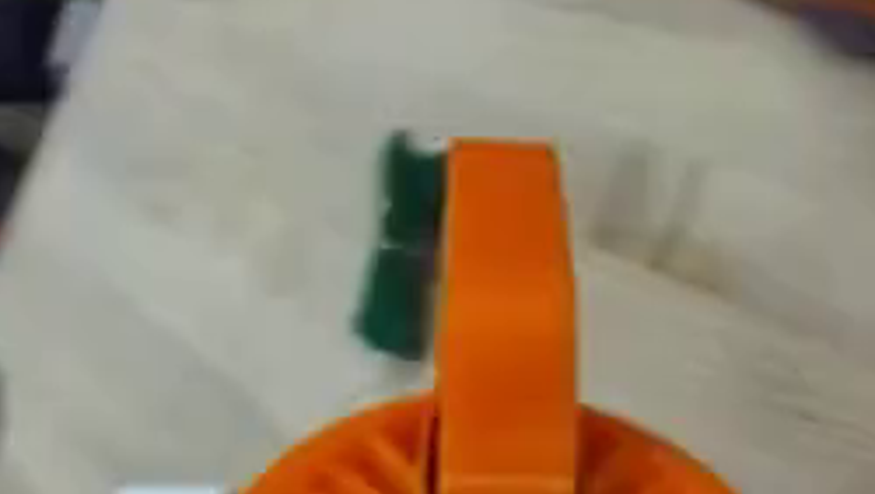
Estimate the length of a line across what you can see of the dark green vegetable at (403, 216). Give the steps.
True size ≈ 9.1 cm
Edge pixels: (389, 350), (412, 141)
Size in pixels = √((412 − 389)² + (350 − 141)²) = 210 px
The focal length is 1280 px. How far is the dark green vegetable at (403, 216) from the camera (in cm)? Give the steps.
Distance from the camera = focal length × true size / size in pixels = 1280 × 9.1 / 210 = 55.5 cm
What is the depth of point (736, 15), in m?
0.493
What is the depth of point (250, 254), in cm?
68.0
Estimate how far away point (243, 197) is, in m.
0.699
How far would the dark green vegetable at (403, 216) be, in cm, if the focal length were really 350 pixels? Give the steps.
Distance from the camera = focal length × true size / size in pixels = 350 × 9.1 / 210 = 15.2 cm
